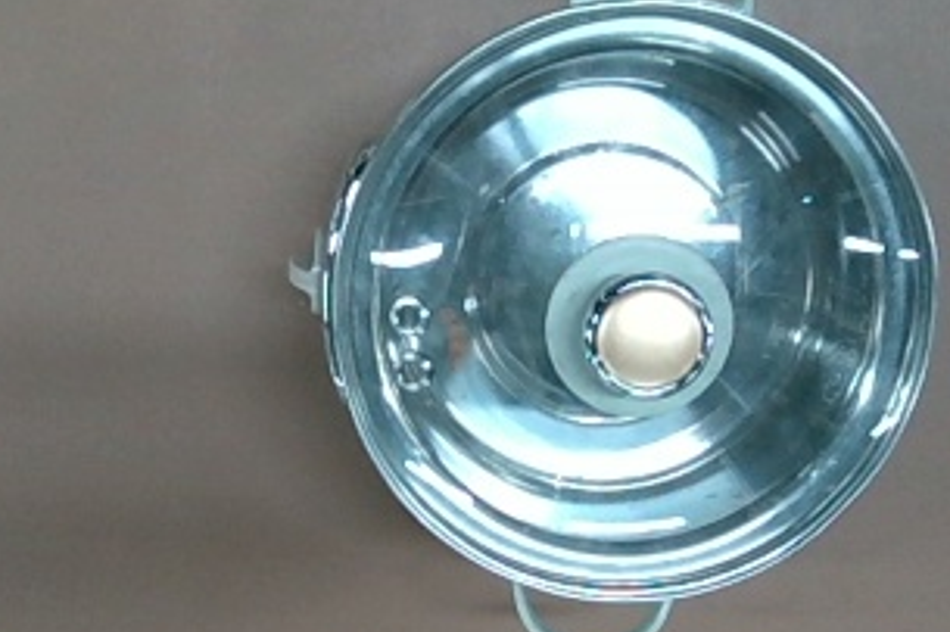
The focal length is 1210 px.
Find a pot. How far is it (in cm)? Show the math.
Position in the image: (618, 284)
Edges: (404, 504), (863, 97)
Apparent size = sqrt((863 - 404)^2 + (504 - 97)^2) = 613 px
True size ≈ 24.3 cm
Distance = focal length * true size / apparent size = 1210 * 24.3 / 613 = 48.0 cm
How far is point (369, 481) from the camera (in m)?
0.634
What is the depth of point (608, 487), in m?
0.559
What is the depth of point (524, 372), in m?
0.555
